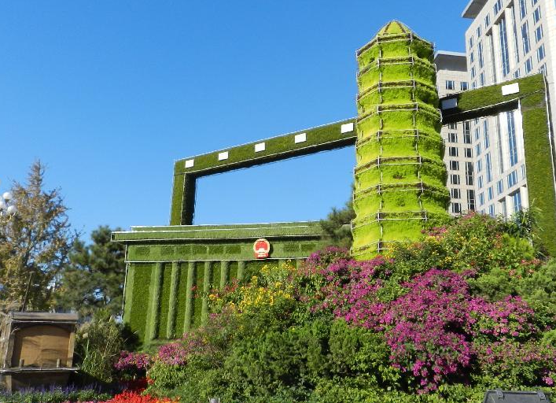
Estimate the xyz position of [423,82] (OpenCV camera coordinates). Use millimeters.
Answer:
(5467, -4469, 18885)

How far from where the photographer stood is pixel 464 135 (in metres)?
80.7

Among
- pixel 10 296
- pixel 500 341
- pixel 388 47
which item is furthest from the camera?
pixel 10 296

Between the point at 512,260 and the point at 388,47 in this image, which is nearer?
the point at 512,260

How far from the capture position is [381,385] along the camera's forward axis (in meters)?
11.4

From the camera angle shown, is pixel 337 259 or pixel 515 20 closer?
pixel 337 259

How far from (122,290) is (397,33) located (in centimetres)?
2318

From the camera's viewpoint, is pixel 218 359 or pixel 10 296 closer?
pixel 218 359

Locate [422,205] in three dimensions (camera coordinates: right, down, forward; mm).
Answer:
(4951, 128, 17058)

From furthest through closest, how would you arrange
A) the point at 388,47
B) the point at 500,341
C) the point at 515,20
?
the point at 515,20
the point at 388,47
the point at 500,341

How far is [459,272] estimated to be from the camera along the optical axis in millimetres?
13521

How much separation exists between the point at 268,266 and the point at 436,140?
8.23 metres

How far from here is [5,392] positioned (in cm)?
1221

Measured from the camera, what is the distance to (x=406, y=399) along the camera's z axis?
1058cm

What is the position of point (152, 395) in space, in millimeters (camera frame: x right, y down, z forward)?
(-3658, 5638, 14208)

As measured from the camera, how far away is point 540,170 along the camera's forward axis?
18681 millimetres

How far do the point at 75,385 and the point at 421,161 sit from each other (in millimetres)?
13276

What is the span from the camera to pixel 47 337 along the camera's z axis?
1333cm

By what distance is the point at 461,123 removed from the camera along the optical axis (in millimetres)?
79521

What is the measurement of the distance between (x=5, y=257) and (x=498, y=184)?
184ft

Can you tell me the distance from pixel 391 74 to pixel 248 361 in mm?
12094

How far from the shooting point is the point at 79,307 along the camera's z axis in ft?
103

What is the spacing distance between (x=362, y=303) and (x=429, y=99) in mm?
9384
